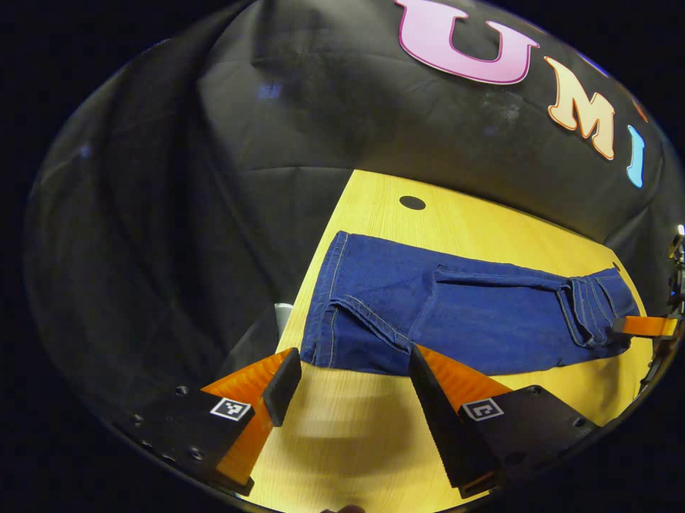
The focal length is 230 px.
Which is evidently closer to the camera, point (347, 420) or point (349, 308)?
point (347, 420)

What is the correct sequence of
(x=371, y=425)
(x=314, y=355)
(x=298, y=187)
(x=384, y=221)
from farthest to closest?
(x=298, y=187), (x=384, y=221), (x=314, y=355), (x=371, y=425)

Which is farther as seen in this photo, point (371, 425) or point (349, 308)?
point (349, 308)

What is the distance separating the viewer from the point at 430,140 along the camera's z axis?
416 millimetres

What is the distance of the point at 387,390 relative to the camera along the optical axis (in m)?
0.170

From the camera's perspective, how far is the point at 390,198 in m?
0.449

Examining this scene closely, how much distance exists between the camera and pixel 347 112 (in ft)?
1.346

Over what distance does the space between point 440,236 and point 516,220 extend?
26.9cm

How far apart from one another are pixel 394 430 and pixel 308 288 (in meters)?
0.197

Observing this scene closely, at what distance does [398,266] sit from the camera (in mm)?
287

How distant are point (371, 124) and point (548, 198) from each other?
0.501 m

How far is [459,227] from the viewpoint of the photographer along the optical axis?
1.262ft

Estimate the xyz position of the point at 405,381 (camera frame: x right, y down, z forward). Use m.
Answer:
(0.057, 0.132, 0.176)

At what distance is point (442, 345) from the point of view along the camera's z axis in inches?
7.80

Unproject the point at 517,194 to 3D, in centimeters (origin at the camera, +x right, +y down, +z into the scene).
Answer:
(44.1, -18.5, 43.4)

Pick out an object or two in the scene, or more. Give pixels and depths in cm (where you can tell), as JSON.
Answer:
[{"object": "tabletop", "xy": [412, 202], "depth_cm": 44.0}, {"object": "yellow wooden table", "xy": [357, 442]}, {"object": "waist", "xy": [593, 307]}, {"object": "cuffs", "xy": [329, 299], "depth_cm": 23.4}]

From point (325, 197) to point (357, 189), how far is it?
146 millimetres

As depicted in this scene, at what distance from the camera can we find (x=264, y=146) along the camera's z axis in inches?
18.80
